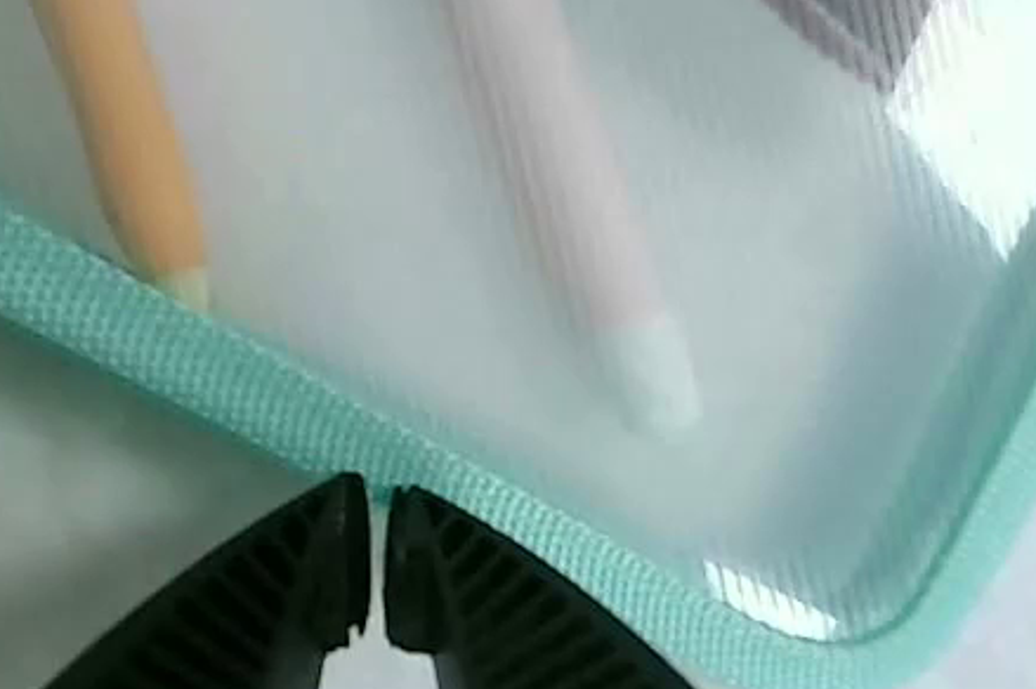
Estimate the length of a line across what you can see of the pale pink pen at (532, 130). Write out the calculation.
Physical span ≈ 1.7 cm
Opposite edges: (494, 144), (596, 109)
Span in pixels = √((596 - 494)² + (144 - 109)²) = 108 px
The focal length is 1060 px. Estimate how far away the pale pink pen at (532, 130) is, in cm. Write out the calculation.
Depth = focal length · physical span / span in pixels = 1060 · 1.7 / 108 = 16.7 cm
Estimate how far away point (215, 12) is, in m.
0.154
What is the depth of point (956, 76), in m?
0.169
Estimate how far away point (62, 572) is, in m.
0.147
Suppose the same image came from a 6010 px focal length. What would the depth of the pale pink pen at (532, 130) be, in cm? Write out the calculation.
Depth = focal length · physical span / span in pixels = 6010 · 1.7 / 108 = 94.6 cm
